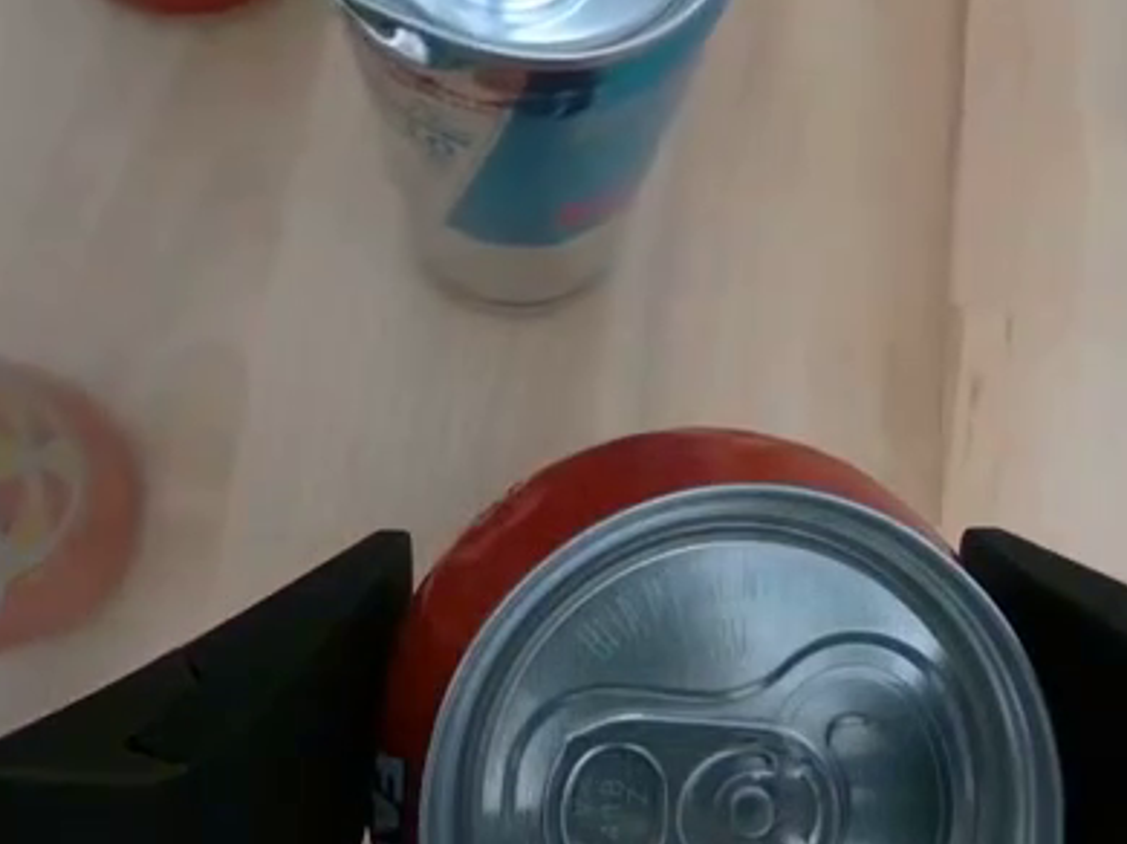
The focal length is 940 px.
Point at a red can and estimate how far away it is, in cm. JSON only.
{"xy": [712, 657], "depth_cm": 7.8}
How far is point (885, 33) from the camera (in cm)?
30.9
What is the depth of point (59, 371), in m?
0.222
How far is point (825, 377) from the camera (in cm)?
29.1
